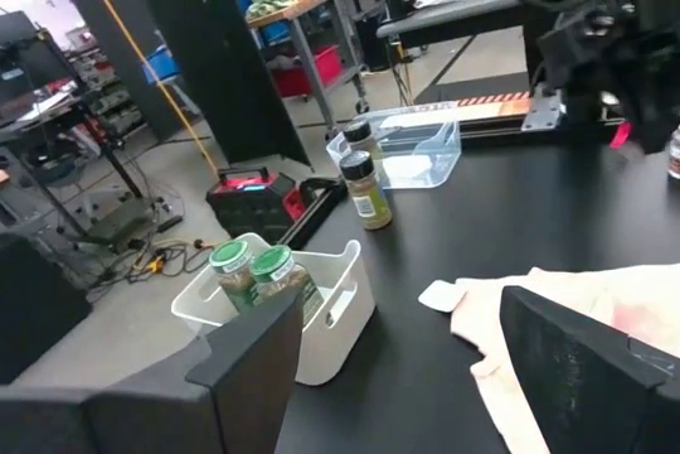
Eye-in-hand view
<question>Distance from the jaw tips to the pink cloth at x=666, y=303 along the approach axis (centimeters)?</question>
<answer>around 20.5 cm</answer>
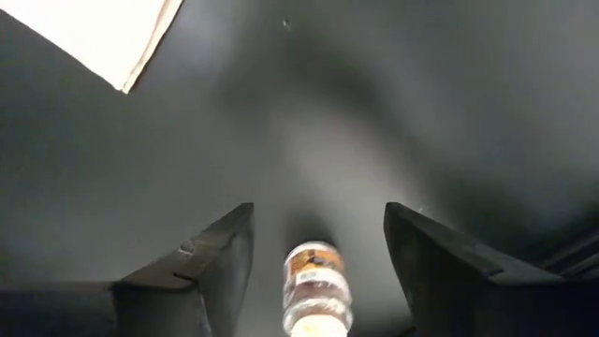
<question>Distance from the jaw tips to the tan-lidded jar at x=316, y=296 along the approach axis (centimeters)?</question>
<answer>around 3.6 cm</answer>
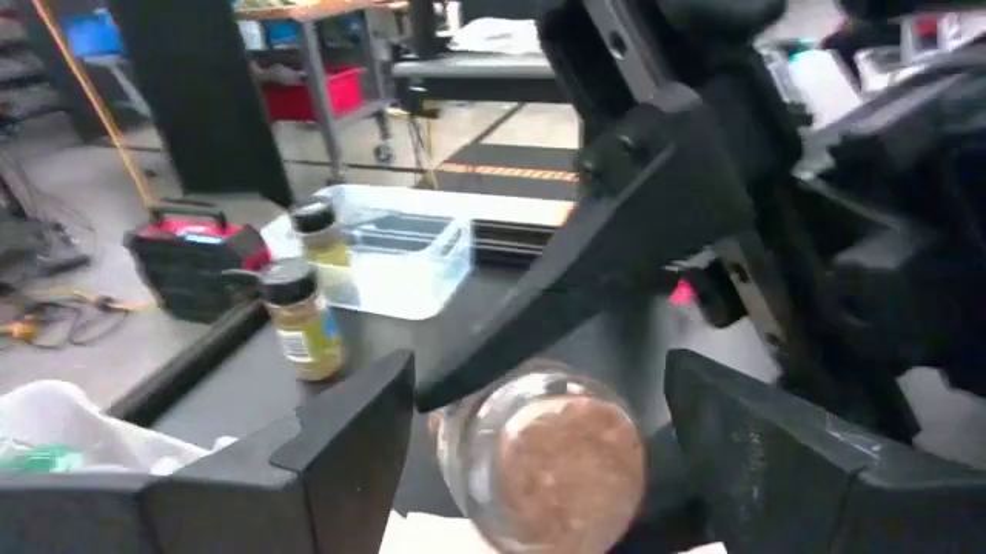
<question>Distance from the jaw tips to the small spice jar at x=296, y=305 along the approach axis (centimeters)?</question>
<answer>around 26.9 cm</answer>
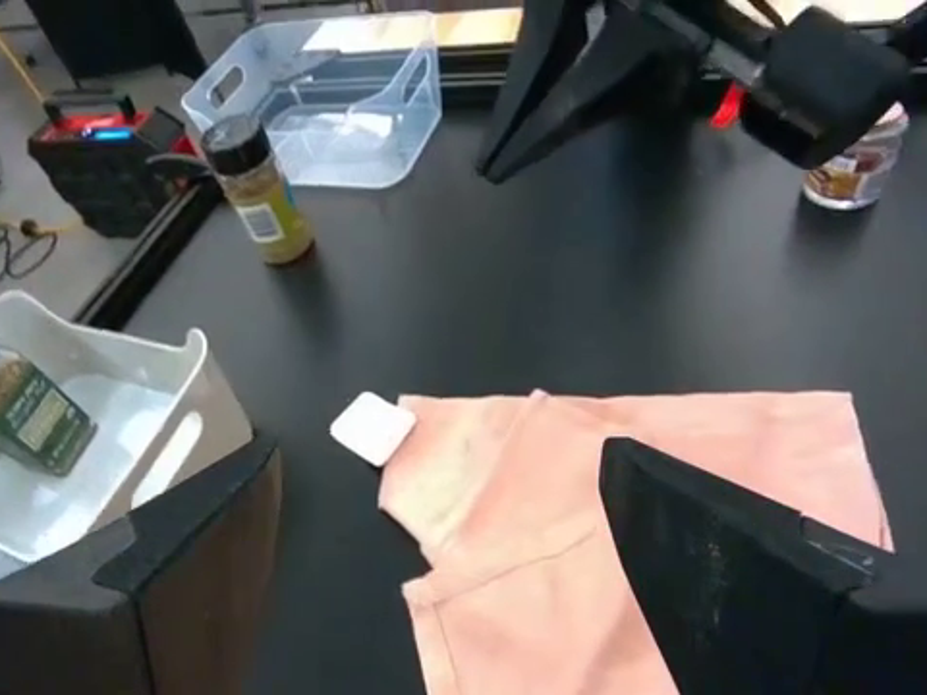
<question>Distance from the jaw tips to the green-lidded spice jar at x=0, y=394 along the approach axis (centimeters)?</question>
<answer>around 22.6 cm</answer>
